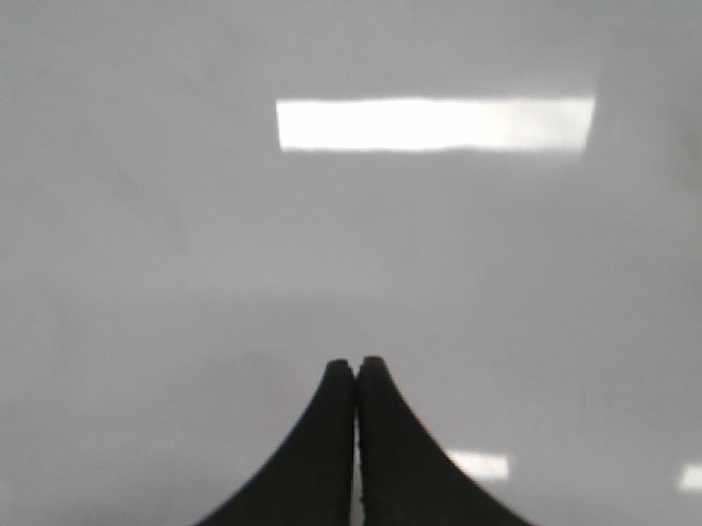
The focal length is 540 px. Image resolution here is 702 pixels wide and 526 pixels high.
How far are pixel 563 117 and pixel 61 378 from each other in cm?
19.9

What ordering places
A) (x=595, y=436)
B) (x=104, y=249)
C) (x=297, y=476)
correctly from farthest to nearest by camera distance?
(x=104, y=249), (x=595, y=436), (x=297, y=476)

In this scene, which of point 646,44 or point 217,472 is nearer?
point 217,472

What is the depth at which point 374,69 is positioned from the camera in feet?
0.69

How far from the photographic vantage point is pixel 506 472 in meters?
0.17

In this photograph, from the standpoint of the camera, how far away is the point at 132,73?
0.21m

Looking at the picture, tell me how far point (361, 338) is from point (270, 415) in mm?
39

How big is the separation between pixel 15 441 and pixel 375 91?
174mm

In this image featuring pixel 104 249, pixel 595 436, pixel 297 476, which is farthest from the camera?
pixel 104 249

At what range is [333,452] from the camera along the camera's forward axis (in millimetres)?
78

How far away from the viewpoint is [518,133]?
0.654ft

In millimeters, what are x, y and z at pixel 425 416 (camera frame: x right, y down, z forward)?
(23, 54, 175)

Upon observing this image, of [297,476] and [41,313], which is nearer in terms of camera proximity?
[297,476]

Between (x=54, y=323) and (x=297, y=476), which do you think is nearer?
(x=297, y=476)

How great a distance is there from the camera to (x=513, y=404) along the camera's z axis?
175 mm

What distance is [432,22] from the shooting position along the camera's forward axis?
8.32 inches

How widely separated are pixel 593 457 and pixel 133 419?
14.8 cm

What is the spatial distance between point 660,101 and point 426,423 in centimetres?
14.5

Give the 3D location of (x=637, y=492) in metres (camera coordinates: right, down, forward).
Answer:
(0.087, 0.075, 0.168)

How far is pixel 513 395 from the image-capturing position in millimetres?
175

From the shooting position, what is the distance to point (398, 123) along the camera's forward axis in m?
0.20

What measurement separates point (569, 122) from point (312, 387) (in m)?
0.13

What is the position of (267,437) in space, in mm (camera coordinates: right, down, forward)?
(-29, 61, 176)
